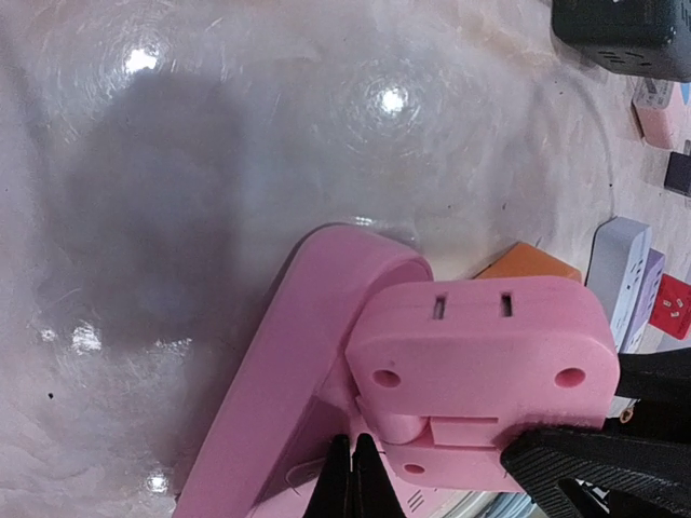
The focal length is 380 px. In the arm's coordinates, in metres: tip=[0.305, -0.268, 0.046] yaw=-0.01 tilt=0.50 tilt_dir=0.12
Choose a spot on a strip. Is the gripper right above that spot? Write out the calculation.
Strip: pixel (281, 410)
Where the gripper would land: (295, 370)
Offset right in the picture: about -0.015 m
Offset up in the picture: about 0.018 m (measured parallel to the ground, though from here the point appears below the landing spot)
Picture right, in the arm's axes = (cos(yaw), sin(yaw)) = (cos(-0.01), sin(-0.01)) = (1.000, -0.010)
Picture up, in the arm's axes = (-sin(yaw), cos(yaw)) = (0.010, 1.000)
Move = offset right * picture right + offset up * picture up = -0.015 * (1.000, -0.010) + 0.018 * (0.010, 1.000) = (-0.015, 0.018) m
New position = tip + move = (0.305, -0.268) + (-0.015, 0.018) = (0.290, -0.250) m
Length of the move = sqrt((-0.015)^2 + 0.018^2) = 0.023 m
Lined up (within 0.02 m)? 0.023 >= 0.02, so no
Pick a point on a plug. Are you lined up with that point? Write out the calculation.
Plug: pixel (475, 362)
Where the gripper would land: (295, 370)
Offset right in the picture: about 0.017 m
Offset up in the picture: about 0.038 m
Picture right, in the arm's axes = (cos(yaw), sin(yaw)) = (cos(-0.01), sin(-0.01)) = (1.000, -0.010)
Picture up, in the arm's axes = (-sin(yaw), cos(yaw)) = (0.010, 1.000)
Move = offset right * picture right + offset up * picture up = 0.017 * (1.000, -0.010) + 0.038 * (0.010, 1.000) = (0.017, 0.038) m
New position = tip + move = (0.305, -0.268) + (0.017, 0.038) = (0.322, -0.230) m
Length of the move = sqrt(0.017^2 + 0.038^2) = 0.042 m
Lined up (within 0.02 m)? 0.042 >= 0.02, so no
